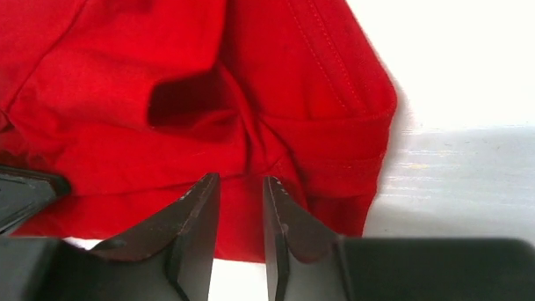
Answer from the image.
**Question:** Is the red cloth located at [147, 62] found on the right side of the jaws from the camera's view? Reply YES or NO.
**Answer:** NO

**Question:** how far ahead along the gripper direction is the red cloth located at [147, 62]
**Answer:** 53 millimetres

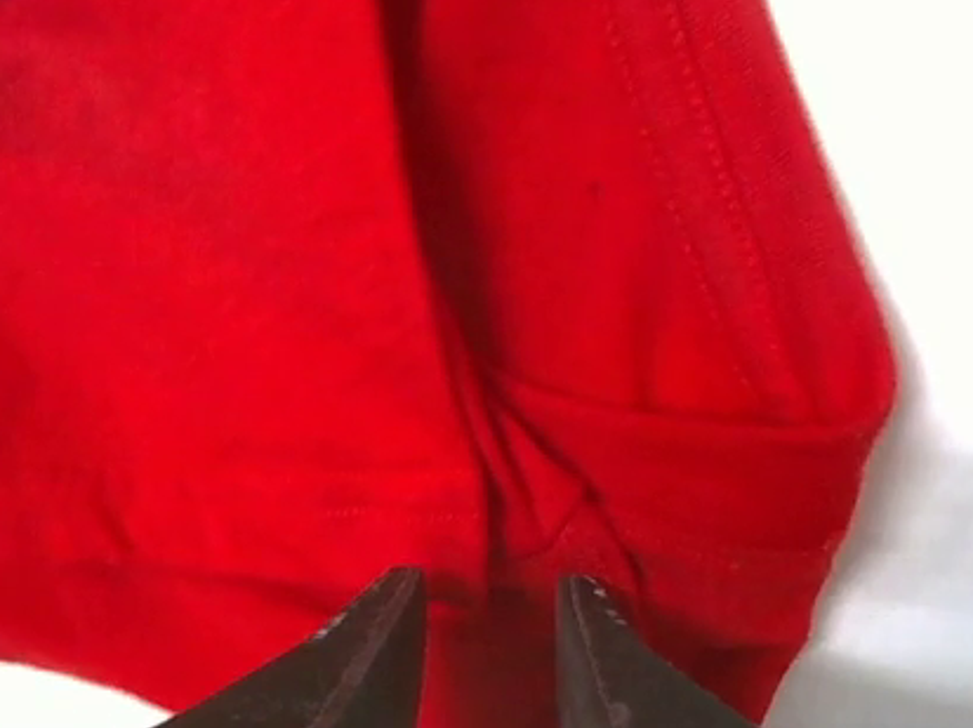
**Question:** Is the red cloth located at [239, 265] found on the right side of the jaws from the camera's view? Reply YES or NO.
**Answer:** NO

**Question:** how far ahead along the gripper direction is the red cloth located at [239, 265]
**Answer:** 53 millimetres

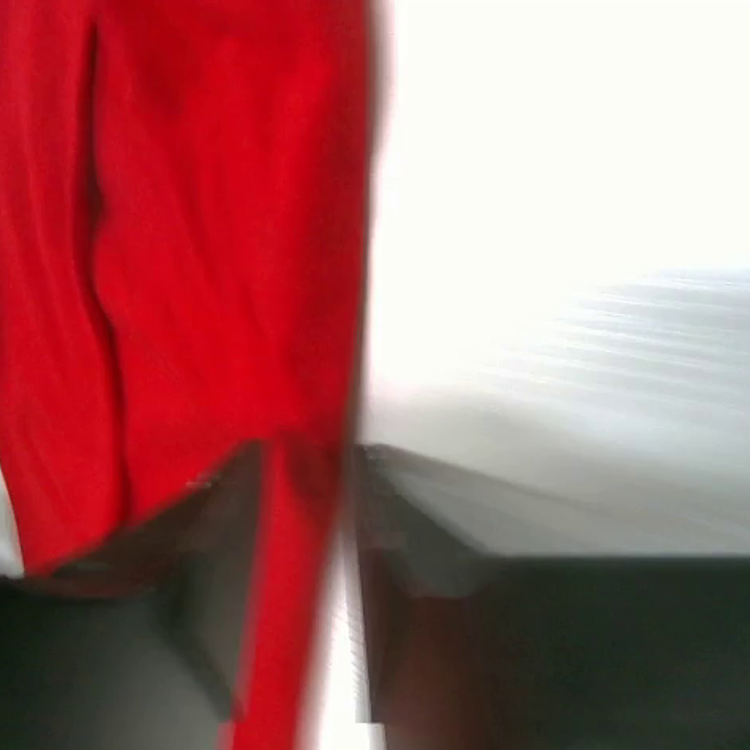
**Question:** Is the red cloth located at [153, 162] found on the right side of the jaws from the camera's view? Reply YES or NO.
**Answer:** NO

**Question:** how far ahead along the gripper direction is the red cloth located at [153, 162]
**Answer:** 64 millimetres

